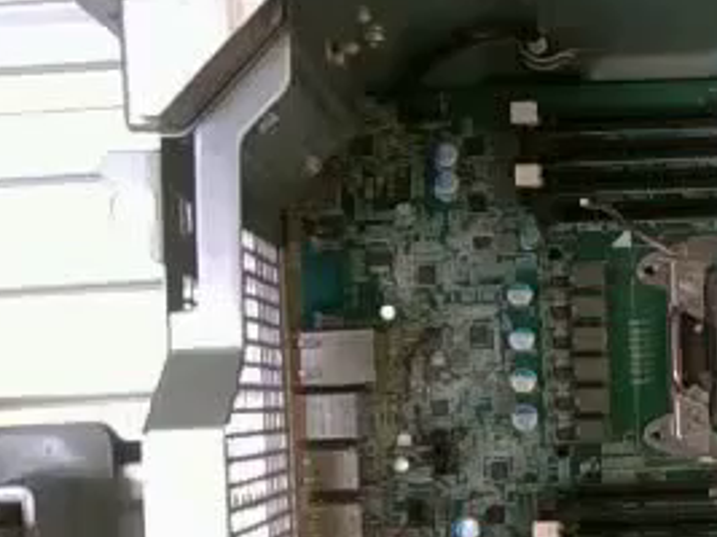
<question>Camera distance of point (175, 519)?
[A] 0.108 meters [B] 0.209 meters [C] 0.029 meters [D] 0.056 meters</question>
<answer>B</answer>
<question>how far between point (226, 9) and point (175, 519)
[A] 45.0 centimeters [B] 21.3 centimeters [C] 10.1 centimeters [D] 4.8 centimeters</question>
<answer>C</answer>
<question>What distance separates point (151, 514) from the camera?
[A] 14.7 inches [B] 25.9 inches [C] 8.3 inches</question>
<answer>C</answer>
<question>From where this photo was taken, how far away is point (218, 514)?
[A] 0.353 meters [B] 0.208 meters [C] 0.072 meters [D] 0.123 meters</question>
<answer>B</answer>
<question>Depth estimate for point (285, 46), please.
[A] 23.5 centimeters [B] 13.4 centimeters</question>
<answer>A</answer>
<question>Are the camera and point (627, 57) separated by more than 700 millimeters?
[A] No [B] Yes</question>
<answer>A</answer>
